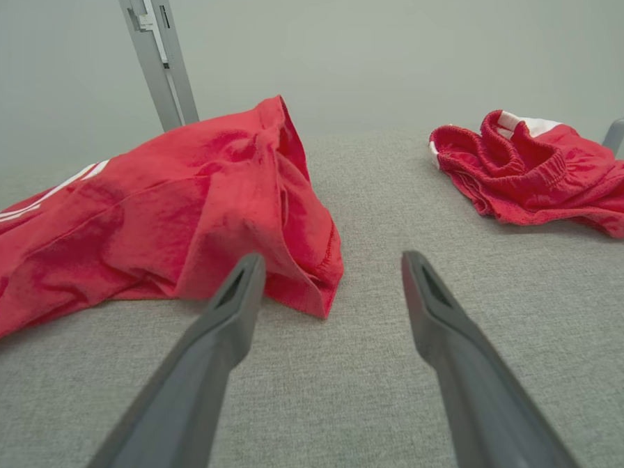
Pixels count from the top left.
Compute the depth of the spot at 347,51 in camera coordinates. 64.5 centimeters
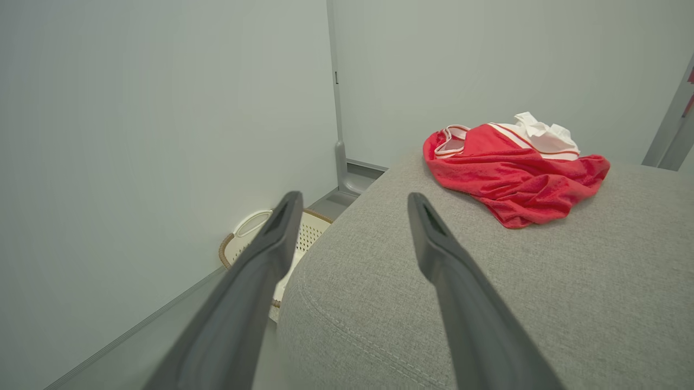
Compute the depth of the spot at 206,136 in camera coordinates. 52.3 centimeters
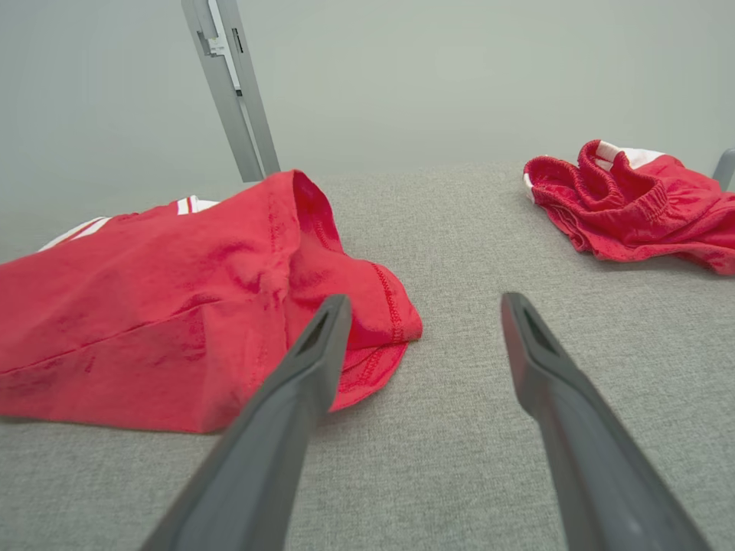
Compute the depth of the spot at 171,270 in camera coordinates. 19.7 centimeters
